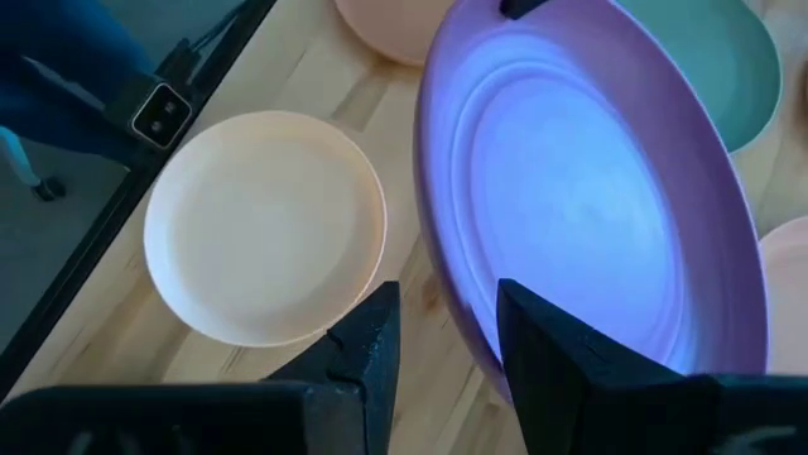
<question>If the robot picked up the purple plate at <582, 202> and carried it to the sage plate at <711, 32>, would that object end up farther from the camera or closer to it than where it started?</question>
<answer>farther</answer>
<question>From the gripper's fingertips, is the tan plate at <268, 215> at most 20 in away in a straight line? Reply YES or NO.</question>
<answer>YES.</answer>
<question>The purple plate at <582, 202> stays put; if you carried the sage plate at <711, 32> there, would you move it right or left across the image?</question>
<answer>left</answer>
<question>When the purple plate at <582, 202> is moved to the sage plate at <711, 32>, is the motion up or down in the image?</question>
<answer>up</answer>
